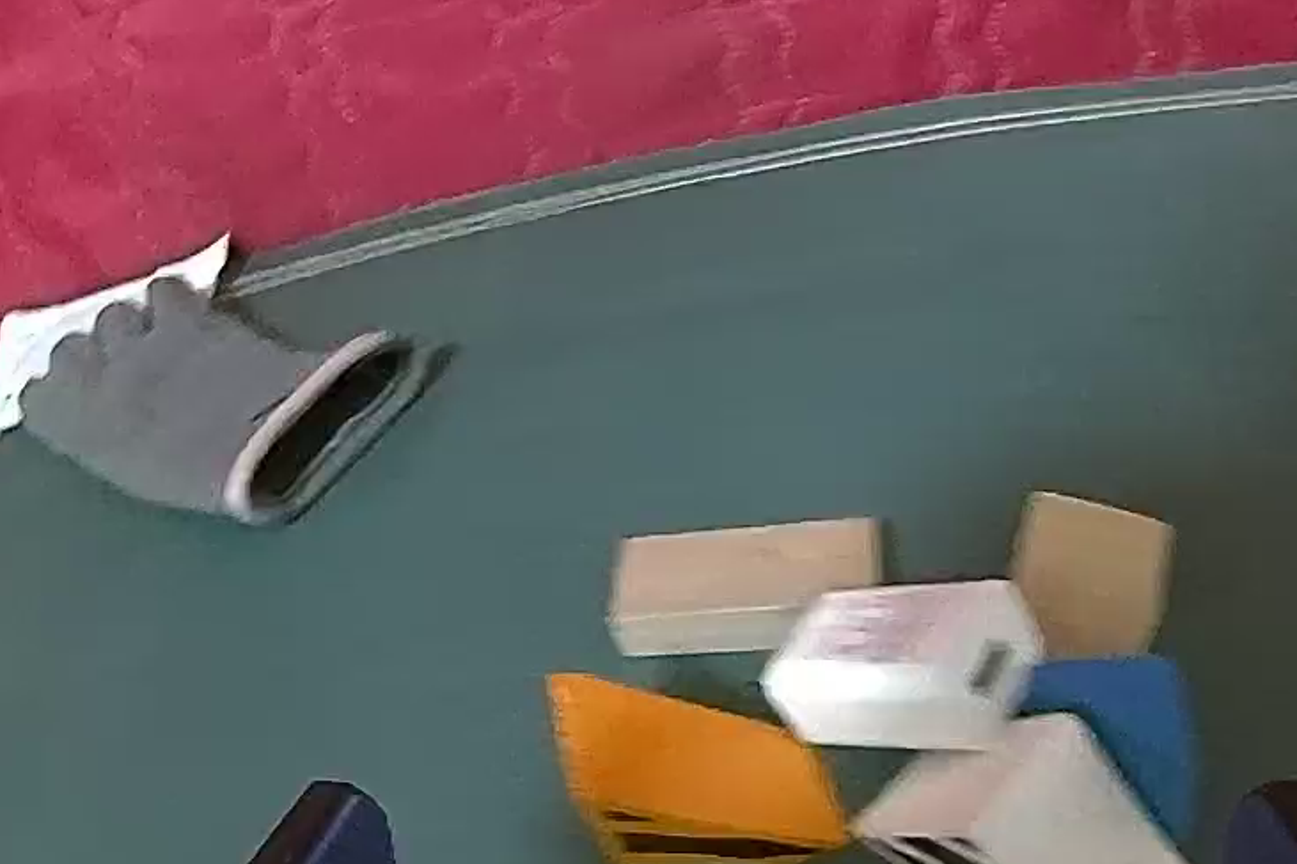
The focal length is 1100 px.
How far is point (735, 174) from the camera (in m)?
0.455
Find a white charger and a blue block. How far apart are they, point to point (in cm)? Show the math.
White charger: at (907, 685), depth ≈ 19.4 cm
Blue block: at (1120, 721), depth ≈ 18.1 cm
Difference across the image ≈ 3.6 cm
Depth difference = 19.4 − 18.1 = 1.3 cm
Distance = √(difference across the image² + depth difference²) = √(3.6² + 1.3²) = 3.8 cm
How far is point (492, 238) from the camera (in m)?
0.441
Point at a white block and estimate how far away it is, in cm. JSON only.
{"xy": [1049, 841], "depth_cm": 17.3}
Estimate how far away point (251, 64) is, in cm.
43.1
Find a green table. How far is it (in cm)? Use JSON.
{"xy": [987, 300], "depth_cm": 34.9}
